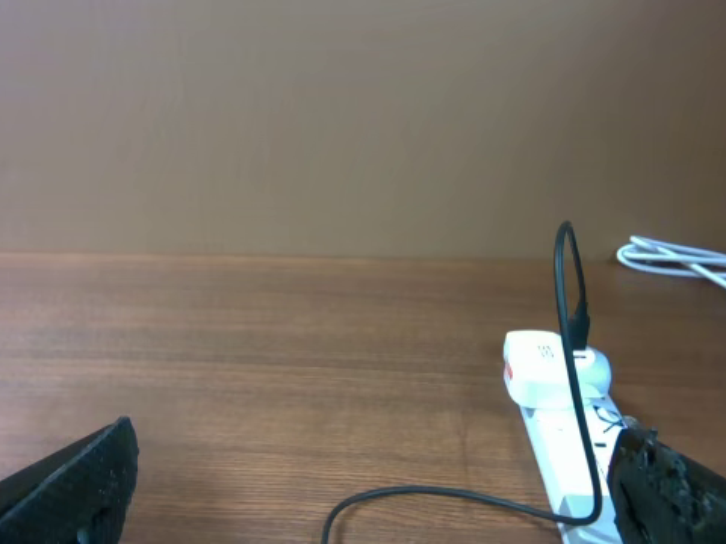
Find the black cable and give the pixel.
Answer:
(457, 493)

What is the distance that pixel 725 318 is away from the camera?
0.502 m

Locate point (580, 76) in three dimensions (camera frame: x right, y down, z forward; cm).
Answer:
(24.4, -22.0, 54.2)

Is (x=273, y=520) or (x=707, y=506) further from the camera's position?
(x=273, y=520)

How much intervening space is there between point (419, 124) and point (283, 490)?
42.2cm

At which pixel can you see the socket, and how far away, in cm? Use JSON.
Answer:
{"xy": [560, 423], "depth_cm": 32.9}

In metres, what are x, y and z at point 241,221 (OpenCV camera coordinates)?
(-0.155, -0.065, 0.632)

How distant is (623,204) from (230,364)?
503 millimetres

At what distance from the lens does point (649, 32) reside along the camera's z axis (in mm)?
519

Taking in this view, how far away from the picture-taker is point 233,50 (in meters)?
0.544

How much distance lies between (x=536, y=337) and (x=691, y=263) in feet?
1.160

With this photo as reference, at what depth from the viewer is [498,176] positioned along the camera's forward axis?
595 mm

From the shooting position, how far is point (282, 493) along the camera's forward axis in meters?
0.311

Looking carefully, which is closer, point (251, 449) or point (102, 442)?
point (102, 442)

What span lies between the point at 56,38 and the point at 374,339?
48.3 cm

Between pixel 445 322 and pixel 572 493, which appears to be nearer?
pixel 572 493

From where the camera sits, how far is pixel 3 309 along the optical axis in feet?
1.716

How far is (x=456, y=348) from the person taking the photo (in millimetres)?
454

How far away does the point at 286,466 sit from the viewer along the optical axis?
331 millimetres
